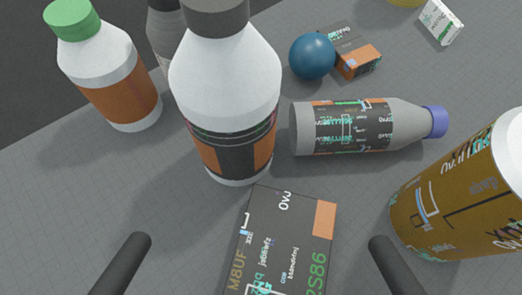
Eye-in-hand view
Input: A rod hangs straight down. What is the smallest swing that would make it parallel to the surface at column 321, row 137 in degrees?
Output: about 40°
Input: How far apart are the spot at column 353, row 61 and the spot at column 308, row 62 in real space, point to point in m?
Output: about 0.06 metres
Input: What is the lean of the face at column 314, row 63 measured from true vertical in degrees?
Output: about 30°
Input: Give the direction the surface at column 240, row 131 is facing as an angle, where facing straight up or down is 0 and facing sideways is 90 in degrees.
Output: about 89°
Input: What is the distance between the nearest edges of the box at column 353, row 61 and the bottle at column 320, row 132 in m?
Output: about 0.05 metres
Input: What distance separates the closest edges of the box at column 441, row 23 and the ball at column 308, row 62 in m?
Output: about 0.14 metres
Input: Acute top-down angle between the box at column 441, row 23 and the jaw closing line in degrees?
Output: about 71°
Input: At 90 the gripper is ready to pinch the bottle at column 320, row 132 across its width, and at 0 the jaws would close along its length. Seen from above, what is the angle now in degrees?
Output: about 4°
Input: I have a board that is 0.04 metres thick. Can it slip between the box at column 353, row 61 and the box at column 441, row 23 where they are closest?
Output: yes
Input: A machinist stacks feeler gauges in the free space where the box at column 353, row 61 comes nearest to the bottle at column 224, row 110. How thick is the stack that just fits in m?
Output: about 0.11 metres
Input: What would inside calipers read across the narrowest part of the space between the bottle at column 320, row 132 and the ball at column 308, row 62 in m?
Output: about 0.04 metres
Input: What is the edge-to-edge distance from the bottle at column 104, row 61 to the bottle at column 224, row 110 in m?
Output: about 0.06 metres
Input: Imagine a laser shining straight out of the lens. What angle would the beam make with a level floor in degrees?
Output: about 63°
